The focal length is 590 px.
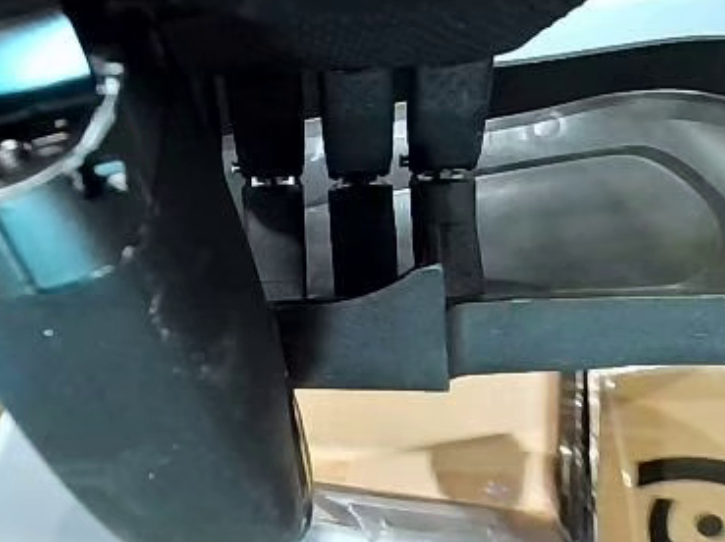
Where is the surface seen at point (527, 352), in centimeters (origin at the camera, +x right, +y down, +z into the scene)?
(2.7, 1.4, 10.3)

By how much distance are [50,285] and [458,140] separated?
0.081 m

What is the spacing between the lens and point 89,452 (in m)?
0.068

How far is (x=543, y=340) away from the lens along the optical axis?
0.102 metres

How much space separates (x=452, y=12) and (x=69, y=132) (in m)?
0.039

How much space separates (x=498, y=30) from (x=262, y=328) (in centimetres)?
4.5

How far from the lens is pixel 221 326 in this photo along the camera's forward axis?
0.218 feet

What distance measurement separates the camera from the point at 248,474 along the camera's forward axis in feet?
0.262

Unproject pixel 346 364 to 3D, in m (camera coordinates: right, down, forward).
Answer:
(-0.003, 0.016, 0.099)

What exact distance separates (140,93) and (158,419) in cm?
3.6

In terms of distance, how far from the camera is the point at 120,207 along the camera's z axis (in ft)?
0.171

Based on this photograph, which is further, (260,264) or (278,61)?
(260,264)

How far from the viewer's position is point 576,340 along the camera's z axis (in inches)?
4.02

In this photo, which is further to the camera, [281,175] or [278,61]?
[281,175]

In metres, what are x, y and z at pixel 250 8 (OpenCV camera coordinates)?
(-0.011, -0.025, 0.056)

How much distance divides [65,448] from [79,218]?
0.033m

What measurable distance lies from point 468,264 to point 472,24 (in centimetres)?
5.3

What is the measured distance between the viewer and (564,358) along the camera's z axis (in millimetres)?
103

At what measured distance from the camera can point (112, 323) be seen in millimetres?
57

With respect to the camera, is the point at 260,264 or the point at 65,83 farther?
the point at 260,264

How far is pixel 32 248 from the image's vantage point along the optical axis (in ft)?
0.163
